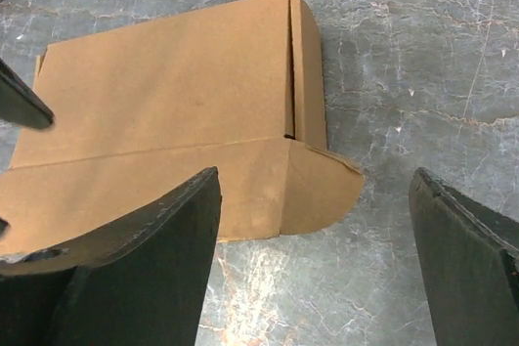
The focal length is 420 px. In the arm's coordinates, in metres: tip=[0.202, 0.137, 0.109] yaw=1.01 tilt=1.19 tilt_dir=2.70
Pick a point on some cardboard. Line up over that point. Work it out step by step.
Cardboard: at (181, 93)
Going straight down, the gripper lands at: (359, 202)
Offset right in the image ~ -0.087 m
Offset up in the image ~ 0.056 m
Image right, in the arm's axes = (cos(yaw), sin(yaw)) = (cos(1.01), sin(1.01)) = (0.532, 0.847)
Image up, in the arm's axes = (-sin(yaw), cos(yaw)) = (-0.847, 0.532)
Move = offset right * image right + offset up * image up = -0.087 * (0.532, 0.847) + 0.056 * (-0.847, 0.532) = (-0.094, -0.044) m
Target = tip + move = (0.202, 0.137) + (-0.094, -0.044) = (0.108, 0.093) m
Length of the move = sqrt((-0.094)**2 + (-0.044)**2) = 0.104 m
Lined up before moving (within 0.02 m)? 0.104 >= 0.02, so no
